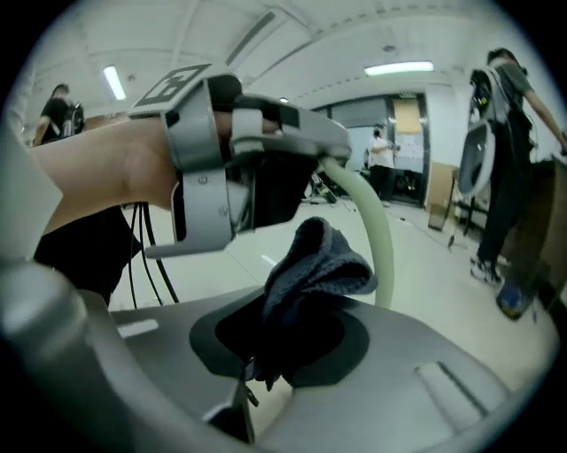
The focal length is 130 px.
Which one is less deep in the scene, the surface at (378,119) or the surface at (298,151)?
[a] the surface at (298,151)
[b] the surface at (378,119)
a
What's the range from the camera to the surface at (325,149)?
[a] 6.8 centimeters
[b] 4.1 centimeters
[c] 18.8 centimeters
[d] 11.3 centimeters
d
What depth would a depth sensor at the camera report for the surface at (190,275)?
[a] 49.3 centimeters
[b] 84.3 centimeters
a
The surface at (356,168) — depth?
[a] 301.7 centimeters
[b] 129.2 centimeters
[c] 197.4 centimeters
a
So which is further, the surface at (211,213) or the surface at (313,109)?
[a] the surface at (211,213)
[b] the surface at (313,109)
b
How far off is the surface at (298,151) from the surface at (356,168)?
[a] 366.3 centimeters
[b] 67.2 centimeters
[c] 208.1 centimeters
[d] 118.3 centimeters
a
